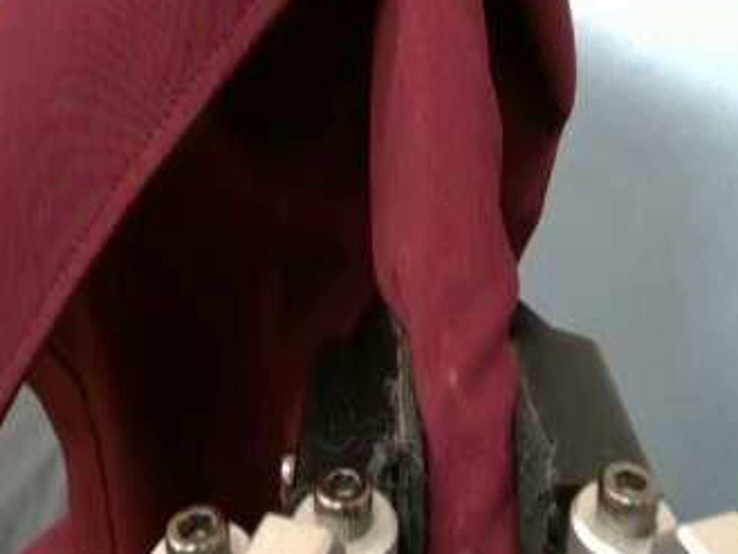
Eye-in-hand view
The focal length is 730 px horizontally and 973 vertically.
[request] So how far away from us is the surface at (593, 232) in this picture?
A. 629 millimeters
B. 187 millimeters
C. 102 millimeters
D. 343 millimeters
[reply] A. 629 millimeters
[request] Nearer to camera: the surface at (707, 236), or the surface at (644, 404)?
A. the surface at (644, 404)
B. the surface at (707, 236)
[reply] B. the surface at (707, 236)
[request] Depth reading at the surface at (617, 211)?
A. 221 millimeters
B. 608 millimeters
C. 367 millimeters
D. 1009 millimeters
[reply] B. 608 millimeters
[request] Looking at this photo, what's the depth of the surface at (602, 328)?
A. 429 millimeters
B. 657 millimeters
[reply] B. 657 millimeters
